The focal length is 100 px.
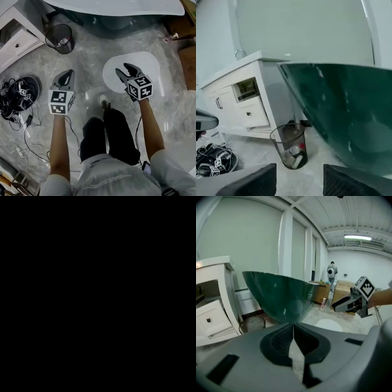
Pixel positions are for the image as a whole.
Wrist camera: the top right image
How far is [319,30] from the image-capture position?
993mm

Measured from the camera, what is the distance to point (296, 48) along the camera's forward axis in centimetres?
112.8

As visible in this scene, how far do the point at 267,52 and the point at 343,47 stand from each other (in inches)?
29.15

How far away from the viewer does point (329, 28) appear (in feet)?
3.118

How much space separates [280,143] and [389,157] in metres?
0.566

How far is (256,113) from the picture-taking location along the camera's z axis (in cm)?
74.7

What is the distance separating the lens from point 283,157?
0.621 m

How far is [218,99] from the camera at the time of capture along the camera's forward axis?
3.024 ft

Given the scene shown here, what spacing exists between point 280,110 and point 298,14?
1.028m

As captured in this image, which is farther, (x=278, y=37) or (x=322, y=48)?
(x=278, y=37)

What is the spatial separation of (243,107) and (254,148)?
18.25 inches

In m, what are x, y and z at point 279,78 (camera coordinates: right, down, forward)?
(-0.123, -0.158, 0.867)

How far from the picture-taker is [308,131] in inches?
42.46

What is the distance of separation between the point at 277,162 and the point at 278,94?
1.751 feet

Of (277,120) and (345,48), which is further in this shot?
(345,48)

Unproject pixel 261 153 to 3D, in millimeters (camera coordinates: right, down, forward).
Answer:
(-302, 495, 859)

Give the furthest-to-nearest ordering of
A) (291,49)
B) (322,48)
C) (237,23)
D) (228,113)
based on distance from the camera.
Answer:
(237,23) → (291,49) → (322,48) → (228,113)

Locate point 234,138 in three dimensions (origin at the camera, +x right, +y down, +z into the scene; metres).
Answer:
(-0.794, 0.516, 1.232)

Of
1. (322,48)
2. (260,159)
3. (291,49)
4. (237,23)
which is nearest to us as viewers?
(260,159)

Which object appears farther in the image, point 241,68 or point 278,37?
point 278,37

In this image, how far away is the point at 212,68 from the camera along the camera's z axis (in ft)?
5.132

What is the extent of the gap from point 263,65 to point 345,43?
0.818 metres

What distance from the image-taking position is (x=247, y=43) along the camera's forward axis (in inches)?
52.41
